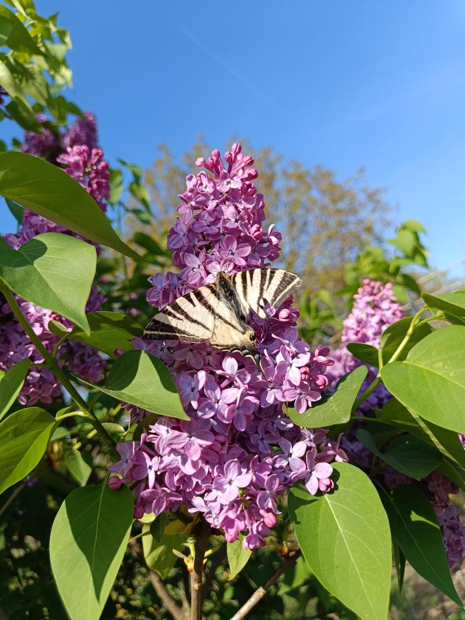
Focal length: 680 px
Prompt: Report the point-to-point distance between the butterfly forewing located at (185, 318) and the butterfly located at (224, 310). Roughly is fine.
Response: 2 centimetres

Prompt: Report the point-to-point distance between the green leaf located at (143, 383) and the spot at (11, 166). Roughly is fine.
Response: 9 centimetres

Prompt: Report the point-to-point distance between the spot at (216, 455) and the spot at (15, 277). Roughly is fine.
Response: 10 centimetres

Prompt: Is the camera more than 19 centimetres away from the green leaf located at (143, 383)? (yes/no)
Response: yes

